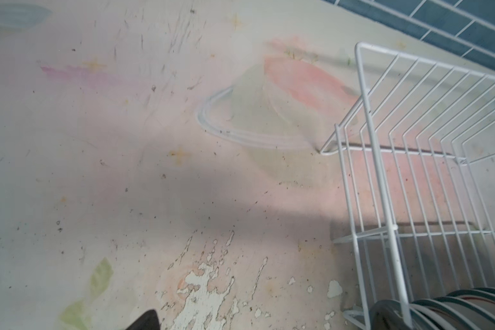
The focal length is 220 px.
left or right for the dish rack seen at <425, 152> right
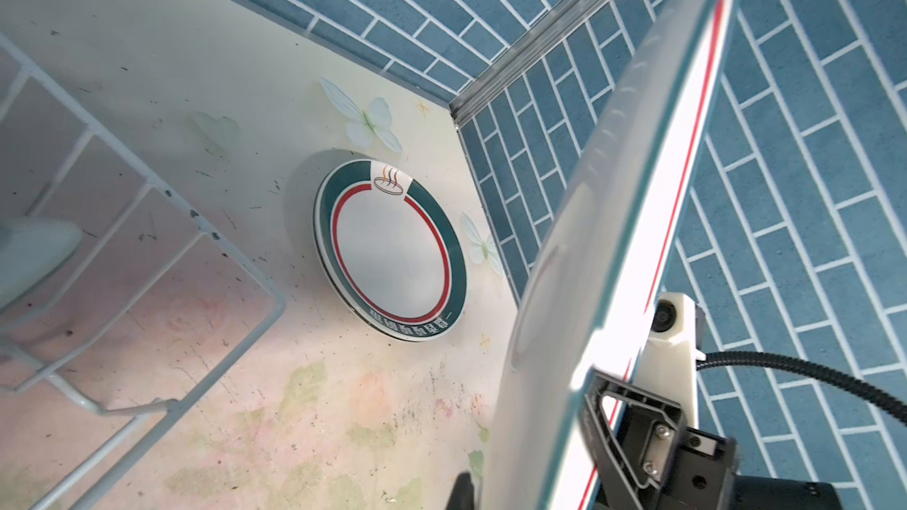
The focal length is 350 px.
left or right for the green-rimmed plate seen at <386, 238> left
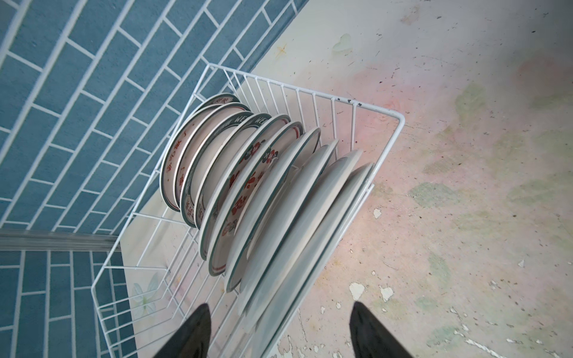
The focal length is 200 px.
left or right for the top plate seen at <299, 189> right
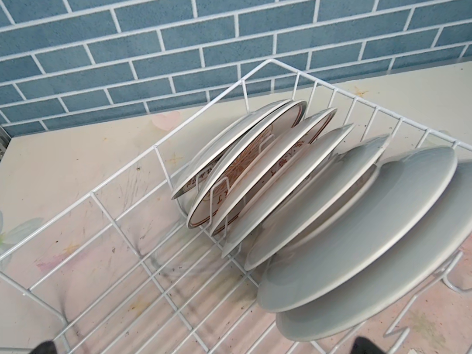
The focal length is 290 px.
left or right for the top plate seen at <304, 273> right
